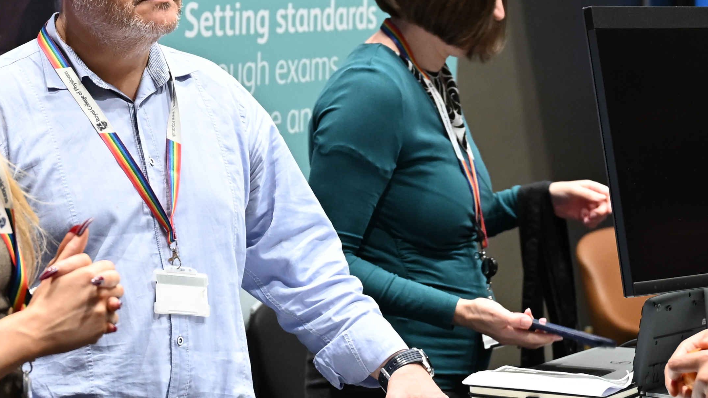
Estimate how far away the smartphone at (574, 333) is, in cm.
342.0
